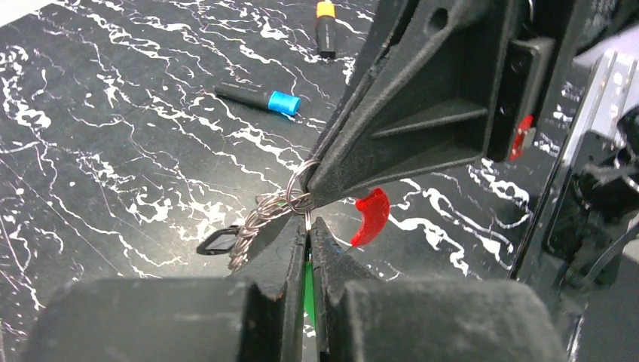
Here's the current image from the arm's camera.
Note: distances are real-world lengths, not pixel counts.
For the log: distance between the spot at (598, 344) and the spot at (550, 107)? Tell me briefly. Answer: 29.2 cm
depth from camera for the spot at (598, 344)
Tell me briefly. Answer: It's 29.3 cm away.
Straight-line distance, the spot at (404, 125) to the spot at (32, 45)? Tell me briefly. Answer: 53.3 cm
